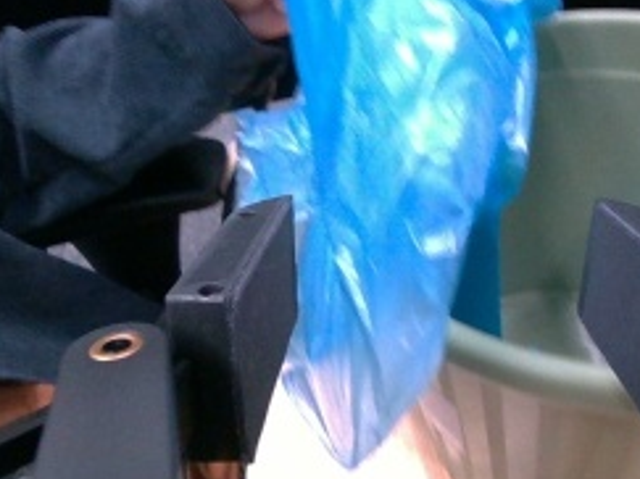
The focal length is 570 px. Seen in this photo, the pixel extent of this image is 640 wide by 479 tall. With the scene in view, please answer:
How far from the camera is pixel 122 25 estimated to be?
38.3 centimetres

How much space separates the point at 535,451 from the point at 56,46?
408 mm

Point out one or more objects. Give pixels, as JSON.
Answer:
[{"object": "bag", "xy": [393, 164]}]

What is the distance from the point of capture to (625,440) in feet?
0.589

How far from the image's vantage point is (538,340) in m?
0.369

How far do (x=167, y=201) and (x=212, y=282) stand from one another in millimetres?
418

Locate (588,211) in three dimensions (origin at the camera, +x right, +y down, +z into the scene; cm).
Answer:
(16.6, -1.7, 33.8)

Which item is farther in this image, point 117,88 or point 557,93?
point 117,88

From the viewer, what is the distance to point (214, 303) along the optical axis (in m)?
0.072

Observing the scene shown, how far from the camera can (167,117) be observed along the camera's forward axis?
1.344 feet

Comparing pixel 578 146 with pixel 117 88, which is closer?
pixel 578 146

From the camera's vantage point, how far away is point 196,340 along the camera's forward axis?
74 mm

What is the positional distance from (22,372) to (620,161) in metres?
0.419

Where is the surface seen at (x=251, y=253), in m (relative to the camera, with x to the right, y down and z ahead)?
(-0.009, 0.002, 0.083)

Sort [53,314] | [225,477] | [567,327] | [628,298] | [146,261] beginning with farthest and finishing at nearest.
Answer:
[146,261] → [53,314] → [225,477] → [567,327] → [628,298]

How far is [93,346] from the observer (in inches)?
2.78

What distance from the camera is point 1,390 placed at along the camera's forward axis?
418 millimetres

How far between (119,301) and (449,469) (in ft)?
1.141
